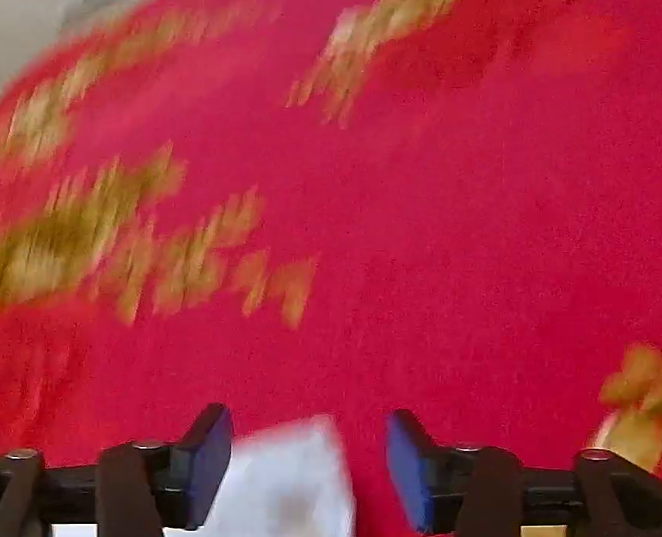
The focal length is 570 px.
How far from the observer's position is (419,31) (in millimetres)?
562

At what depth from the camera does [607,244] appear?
0.282 meters

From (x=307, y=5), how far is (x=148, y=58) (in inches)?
11.24

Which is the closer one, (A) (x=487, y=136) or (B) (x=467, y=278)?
(B) (x=467, y=278)

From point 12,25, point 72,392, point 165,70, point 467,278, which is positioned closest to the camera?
point 467,278

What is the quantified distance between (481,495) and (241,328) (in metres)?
0.264

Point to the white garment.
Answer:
[292, 493]

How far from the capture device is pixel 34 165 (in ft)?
2.373

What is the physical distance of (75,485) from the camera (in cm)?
8.3

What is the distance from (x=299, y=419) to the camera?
271 millimetres

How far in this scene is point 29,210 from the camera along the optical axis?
0.608 metres

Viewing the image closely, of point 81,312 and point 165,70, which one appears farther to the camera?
point 165,70

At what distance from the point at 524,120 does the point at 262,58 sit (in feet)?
1.242

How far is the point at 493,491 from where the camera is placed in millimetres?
80

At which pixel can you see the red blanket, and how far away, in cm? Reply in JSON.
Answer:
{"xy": [469, 199], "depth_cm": 34.6}

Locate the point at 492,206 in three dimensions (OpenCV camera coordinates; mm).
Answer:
(96, -37, 334)

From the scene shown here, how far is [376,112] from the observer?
464 mm

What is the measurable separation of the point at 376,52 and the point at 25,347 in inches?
16.85

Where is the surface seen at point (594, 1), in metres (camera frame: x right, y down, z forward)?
(0.270, -0.274, 0.501)
